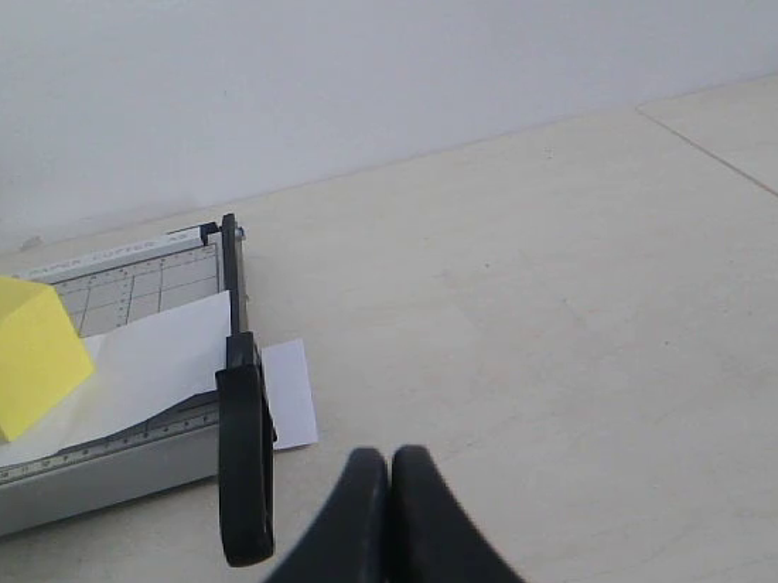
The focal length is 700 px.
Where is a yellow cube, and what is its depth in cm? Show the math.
Pixel: (17, 357)
Edges: (18, 280), (18, 436)
Size in pixels = 436 − 280 = 156 px
Physical size ≈ 8.6 cm
Depth = focal length × physical size / size in pixels = 700 × 8.6 / 156 = 38.6 cm
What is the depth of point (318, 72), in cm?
62.1
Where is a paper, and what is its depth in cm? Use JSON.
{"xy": [156, 361], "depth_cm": 41.6}
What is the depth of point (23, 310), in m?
0.37
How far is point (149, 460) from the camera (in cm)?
36.2
